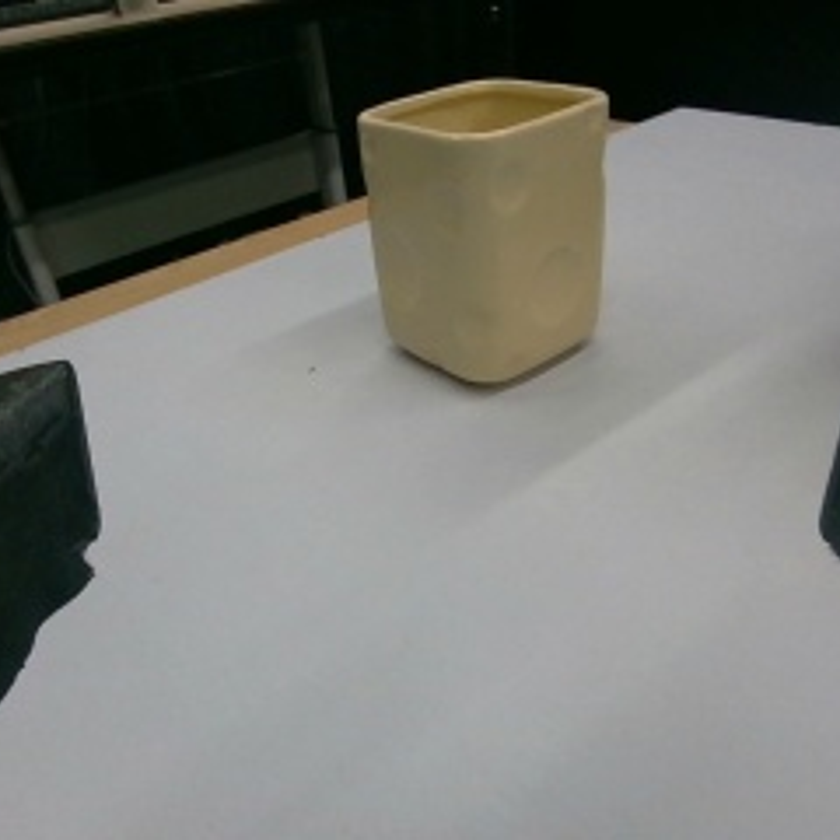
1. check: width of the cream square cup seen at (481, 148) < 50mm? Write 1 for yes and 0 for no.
0
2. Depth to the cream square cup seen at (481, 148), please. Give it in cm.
26.9cm.
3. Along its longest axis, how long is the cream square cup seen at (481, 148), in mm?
139mm.
